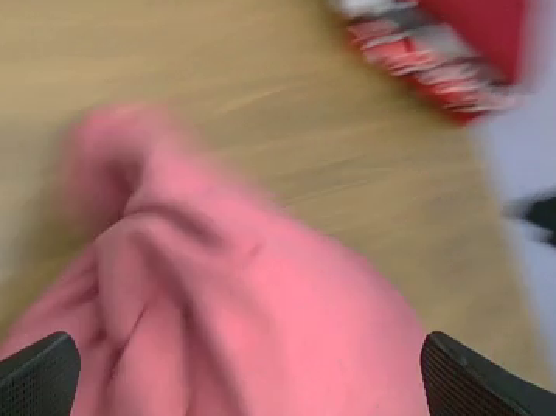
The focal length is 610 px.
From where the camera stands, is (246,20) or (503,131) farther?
(503,131)

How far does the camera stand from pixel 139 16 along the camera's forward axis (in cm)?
49.2

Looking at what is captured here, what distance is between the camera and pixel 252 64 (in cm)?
56.7

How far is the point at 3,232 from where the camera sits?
37.1 centimetres

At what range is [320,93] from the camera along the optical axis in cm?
62.6

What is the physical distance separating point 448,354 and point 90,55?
39.2 cm

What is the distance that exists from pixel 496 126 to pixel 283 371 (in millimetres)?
663

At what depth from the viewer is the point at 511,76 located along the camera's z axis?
69.6cm

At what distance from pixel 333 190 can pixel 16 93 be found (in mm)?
305

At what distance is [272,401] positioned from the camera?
32.5 cm

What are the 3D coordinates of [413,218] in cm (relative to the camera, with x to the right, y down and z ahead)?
(15.2, 1.2, 68.2)

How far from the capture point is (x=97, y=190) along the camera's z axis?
417mm

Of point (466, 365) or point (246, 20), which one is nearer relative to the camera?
point (466, 365)

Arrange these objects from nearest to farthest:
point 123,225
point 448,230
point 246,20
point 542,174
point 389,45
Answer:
point 123,225 < point 246,20 < point 389,45 < point 448,230 < point 542,174

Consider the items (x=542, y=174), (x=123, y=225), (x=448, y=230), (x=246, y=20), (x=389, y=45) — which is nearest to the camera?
(x=123, y=225)

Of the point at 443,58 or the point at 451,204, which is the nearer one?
the point at 443,58

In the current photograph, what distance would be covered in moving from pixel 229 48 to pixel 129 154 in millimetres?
190

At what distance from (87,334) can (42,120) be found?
15.2 cm

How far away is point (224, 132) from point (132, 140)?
120 millimetres

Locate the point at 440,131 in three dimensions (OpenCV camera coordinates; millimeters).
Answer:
(203, -95, 774)

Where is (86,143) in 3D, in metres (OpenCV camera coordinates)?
(-0.132, -0.044, 0.423)

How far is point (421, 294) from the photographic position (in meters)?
0.66

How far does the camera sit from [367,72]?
0.69 meters
